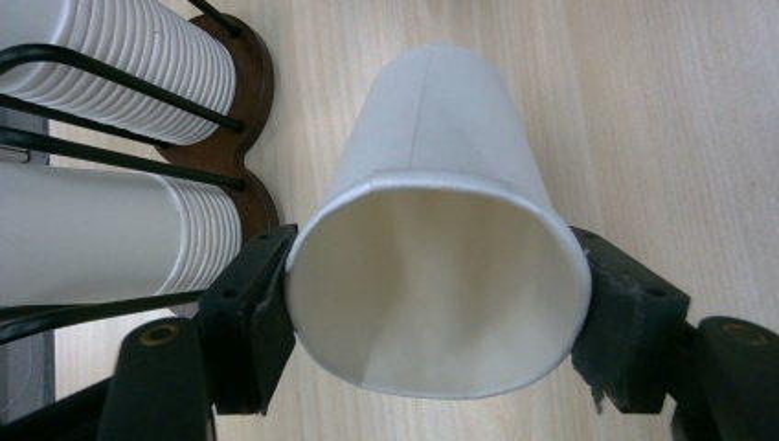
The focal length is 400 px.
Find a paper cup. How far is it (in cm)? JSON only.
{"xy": [399, 283], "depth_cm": 11.0}
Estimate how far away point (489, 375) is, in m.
0.089
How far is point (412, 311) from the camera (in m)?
0.105
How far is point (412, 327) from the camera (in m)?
0.101
